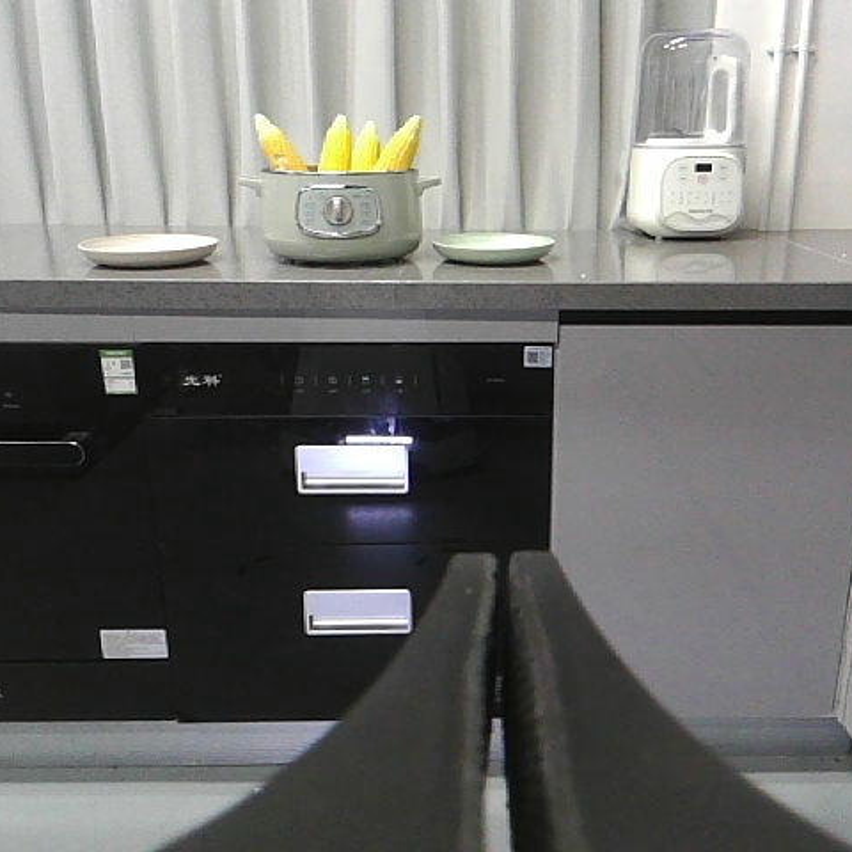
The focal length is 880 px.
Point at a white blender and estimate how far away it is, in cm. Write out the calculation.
Location: (689, 151)
Endpoints: (636, 130), (743, 137)
Apparent size = √((743 − 636)² + (137 − 130)²) = 107 px
Physical size ≈ 20.7 cm
Depth = focal length × physical size ÷ apparent size = 880 × 20.7 ÷ 107 = 170.2 cm
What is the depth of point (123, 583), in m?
1.328
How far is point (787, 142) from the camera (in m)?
1.746
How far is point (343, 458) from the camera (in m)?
1.279
